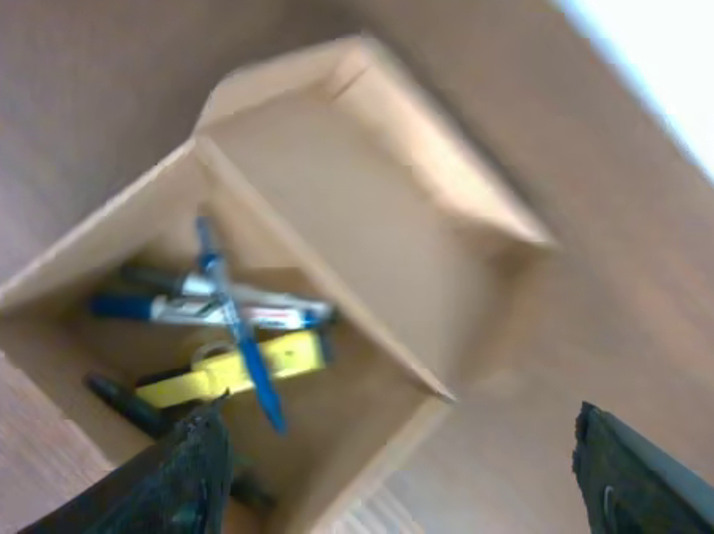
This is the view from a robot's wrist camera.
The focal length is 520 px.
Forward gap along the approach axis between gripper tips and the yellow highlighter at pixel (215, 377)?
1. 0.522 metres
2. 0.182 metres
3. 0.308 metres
2
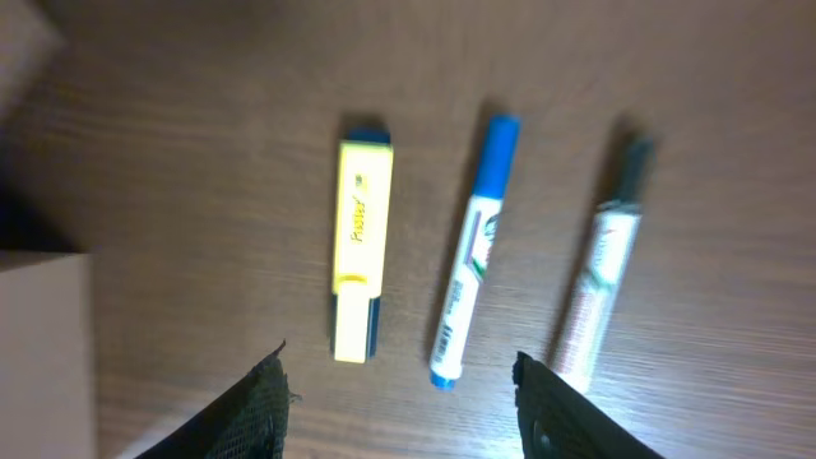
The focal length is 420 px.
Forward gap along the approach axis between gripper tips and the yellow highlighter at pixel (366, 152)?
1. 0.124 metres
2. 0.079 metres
1
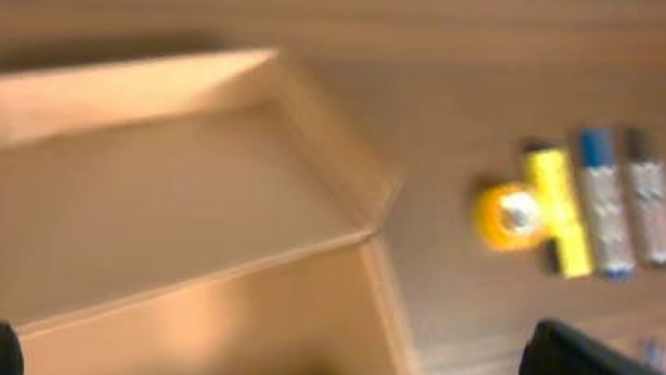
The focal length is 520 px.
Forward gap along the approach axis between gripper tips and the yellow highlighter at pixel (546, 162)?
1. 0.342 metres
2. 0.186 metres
1
